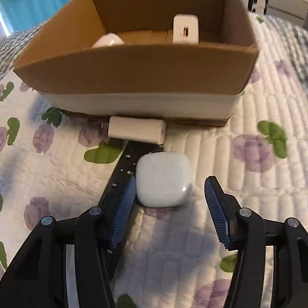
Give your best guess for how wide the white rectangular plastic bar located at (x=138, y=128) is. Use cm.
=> 2.1 cm.
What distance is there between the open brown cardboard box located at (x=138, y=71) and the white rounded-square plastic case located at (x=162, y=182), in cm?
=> 8.1 cm.
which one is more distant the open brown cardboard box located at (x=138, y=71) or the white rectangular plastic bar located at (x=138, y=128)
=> The white rectangular plastic bar.
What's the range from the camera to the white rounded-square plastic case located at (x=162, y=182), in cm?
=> 12.2 cm.
